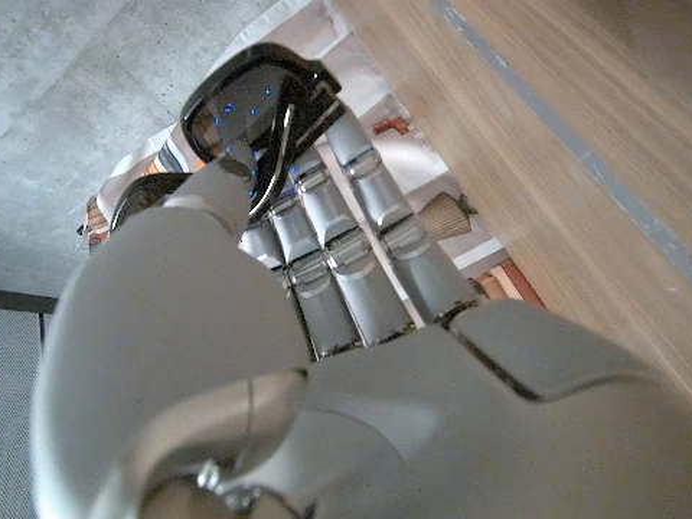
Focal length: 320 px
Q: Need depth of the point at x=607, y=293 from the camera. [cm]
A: 32.3
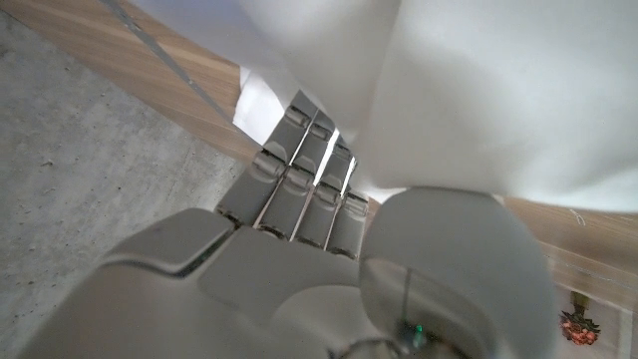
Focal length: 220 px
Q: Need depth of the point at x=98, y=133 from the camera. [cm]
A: 35.5
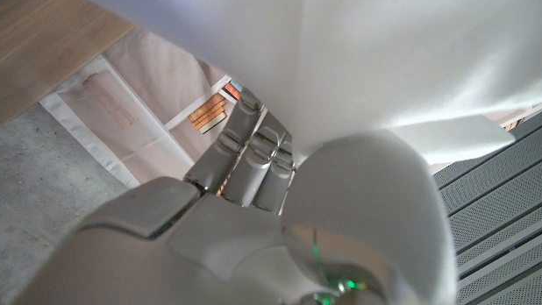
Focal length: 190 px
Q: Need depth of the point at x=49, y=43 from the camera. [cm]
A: 35.4
